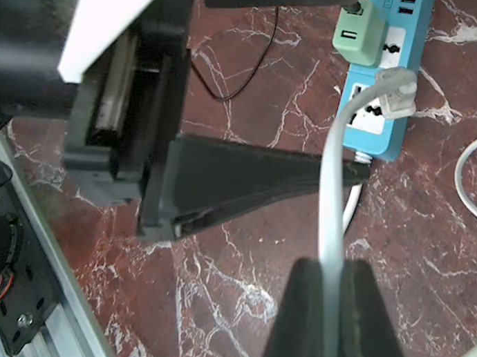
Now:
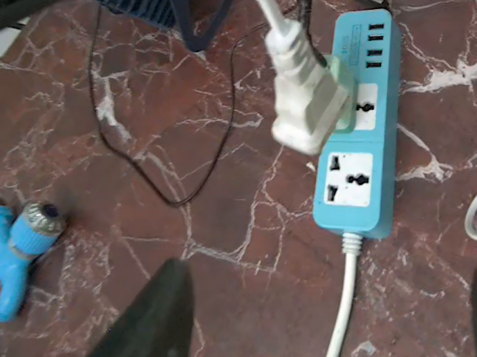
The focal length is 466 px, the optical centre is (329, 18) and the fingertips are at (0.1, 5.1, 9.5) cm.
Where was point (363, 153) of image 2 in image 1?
[383, 88]
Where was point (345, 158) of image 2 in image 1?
[367, 90]
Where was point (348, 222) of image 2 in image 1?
[361, 144]
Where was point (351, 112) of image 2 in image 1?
[378, 51]
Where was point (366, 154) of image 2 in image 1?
[386, 89]
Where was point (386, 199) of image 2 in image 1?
[398, 130]
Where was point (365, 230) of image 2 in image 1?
[375, 153]
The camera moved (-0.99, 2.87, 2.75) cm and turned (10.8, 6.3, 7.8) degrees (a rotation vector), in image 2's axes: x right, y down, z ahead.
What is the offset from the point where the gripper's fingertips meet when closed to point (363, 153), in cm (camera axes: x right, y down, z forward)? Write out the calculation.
Same point in image 1: (383, 88)
Lens distortion: small, but non-square pixels can throw off triangulation
Depth ≈ 33.3 cm
Right of the camera ≈ 2.4 cm
Down from the camera ≈ 9.0 cm
Offset = (right, down, depth) - fingertips = (2.4, 9.0, 33.3) - (0.1, 5.1, 9.5) = (2.3, 3.9, 23.8) cm
If I closed now, would that point be between the fingertips? no
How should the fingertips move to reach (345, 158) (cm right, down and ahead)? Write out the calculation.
Same point in image 1: (367, 90)
Lens distortion: small, but non-square pixels can throw off triangulation
Depth ≈ 33.6 cm
Right of the camera ≈ 1.2 cm
Down from the camera ≈ 9.4 cm
Offset = (right, down, depth) - fingertips = (1.2, 9.4, 33.6) - (0.1, 5.1, 9.5) = (1.1, 4.3, 24.1) cm
If I closed now, would that point be between the fingertips? no
